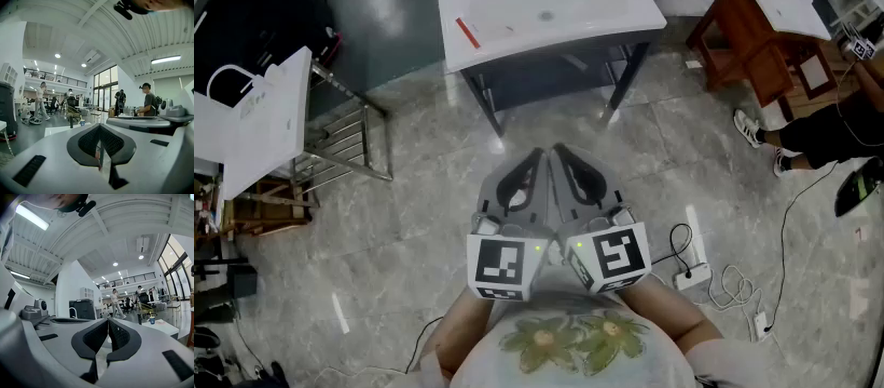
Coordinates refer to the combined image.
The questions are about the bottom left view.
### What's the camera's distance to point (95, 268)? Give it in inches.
253.3 inches

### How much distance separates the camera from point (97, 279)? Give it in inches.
305.7 inches

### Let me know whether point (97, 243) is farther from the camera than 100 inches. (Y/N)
N

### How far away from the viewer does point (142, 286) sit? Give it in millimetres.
4758 millimetres

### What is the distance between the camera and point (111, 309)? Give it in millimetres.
3098 millimetres

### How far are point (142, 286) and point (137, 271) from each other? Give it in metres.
1.758 metres

